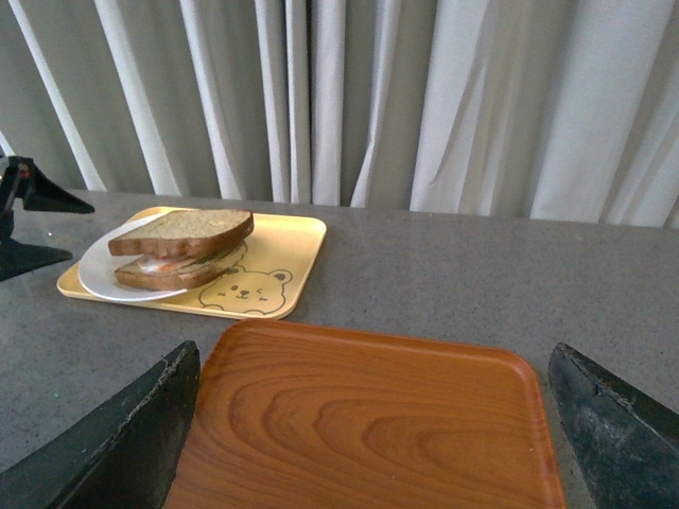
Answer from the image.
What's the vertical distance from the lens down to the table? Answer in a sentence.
The camera is at 0.317 meters.

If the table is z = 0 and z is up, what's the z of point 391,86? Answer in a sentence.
Its height is 0.193 meters.

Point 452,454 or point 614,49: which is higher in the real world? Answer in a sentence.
It's point 614,49.

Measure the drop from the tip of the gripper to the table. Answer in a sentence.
The drop is 0.243 meters.

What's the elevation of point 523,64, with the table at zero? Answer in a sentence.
Its height is 0.224 meters.

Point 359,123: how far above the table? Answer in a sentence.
It's 0.138 meters up.

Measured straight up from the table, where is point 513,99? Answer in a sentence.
Its height is 0.181 meters.

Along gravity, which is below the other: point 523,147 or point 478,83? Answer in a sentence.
It's point 523,147.

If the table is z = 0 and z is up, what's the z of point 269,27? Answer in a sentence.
It's 0.267 meters up.

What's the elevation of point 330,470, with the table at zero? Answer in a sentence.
Its height is 0.000 meters.

